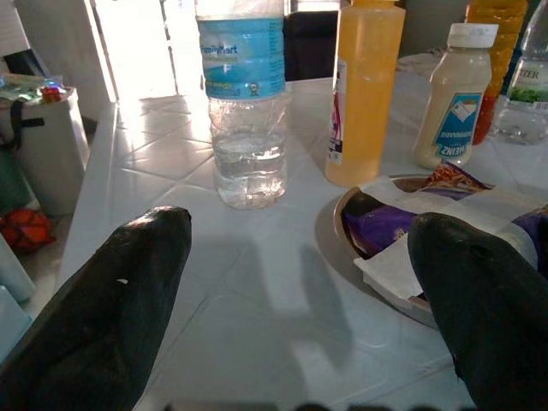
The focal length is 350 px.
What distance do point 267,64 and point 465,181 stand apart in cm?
17.3

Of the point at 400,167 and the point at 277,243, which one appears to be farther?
the point at 400,167

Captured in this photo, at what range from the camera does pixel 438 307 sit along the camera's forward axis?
84 millimetres

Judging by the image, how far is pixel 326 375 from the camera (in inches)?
6.46

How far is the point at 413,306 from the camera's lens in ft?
0.57

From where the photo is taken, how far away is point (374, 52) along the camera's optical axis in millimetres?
266

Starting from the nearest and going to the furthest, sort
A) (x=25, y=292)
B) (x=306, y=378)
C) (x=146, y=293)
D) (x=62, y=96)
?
1. (x=146, y=293)
2. (x=306, y=378)
3. (x=25, y=292)
4. (x=62, y=96)

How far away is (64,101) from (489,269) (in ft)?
4.96

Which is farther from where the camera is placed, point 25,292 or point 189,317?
point 25,292

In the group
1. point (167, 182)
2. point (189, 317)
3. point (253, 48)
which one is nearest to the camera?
point (189, 317)

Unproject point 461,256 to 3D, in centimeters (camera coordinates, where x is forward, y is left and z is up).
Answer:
(7.5, -4.0, -1.1)

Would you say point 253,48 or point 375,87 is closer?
point 253,48

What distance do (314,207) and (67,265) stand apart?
19.2 centimetres

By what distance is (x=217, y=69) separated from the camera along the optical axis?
23.5 centimetres

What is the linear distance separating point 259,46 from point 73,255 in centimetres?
19.7

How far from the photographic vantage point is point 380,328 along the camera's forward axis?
187mm

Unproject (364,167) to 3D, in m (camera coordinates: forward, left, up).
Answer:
(0.315, -0.079, 0.033)

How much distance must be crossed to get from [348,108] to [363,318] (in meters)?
0.18

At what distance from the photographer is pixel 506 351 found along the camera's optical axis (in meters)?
0.06

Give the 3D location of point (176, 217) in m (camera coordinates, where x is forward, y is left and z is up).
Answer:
(0.091, 0.026, -0.004)

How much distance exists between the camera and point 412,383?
0.16 m

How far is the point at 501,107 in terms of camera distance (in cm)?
43.7

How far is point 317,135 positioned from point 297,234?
0.22 meters
